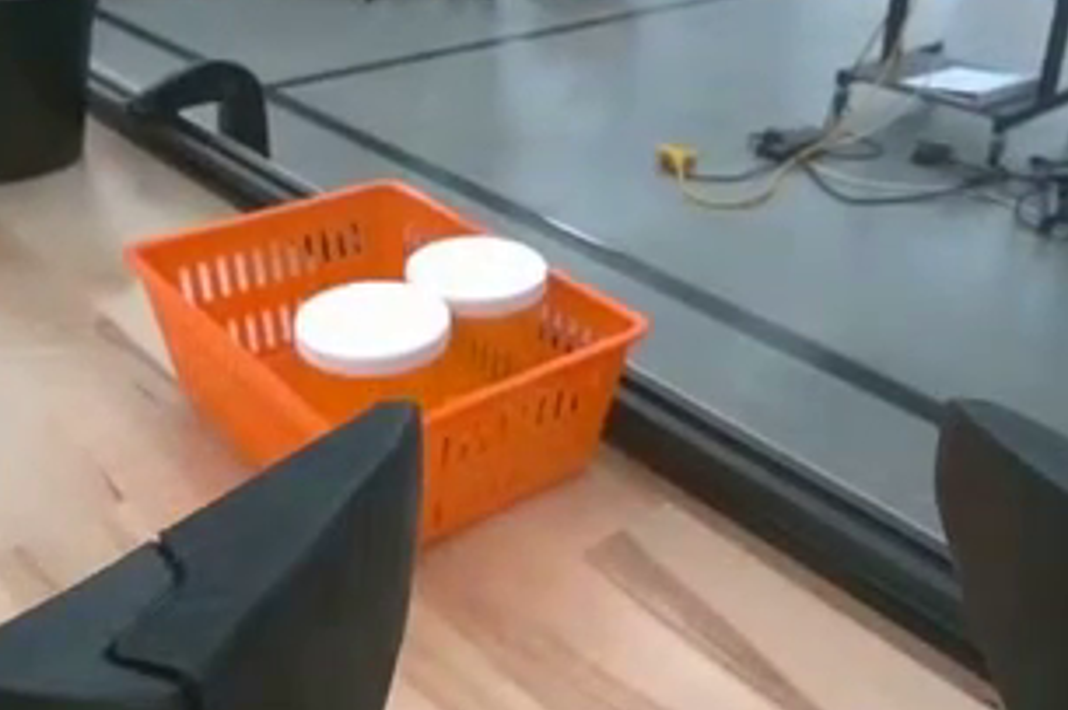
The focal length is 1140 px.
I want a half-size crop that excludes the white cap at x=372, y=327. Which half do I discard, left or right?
left
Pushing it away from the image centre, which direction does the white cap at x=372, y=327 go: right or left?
left
